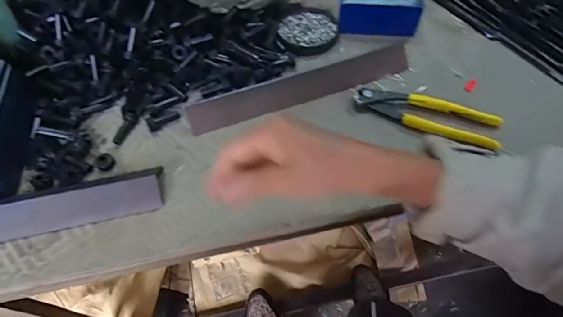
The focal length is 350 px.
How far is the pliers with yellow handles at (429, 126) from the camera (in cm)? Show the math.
Edges: (355, 102), (497, 141)
Actual size ≈ 16.8 cm
Size in pixels = √((497 − 355)² + (141 − 102)²) = 147 px
Distance from the camera = focal length × actual size / size in pixels = 350 × 16.8 / 147 = 40.0 cm
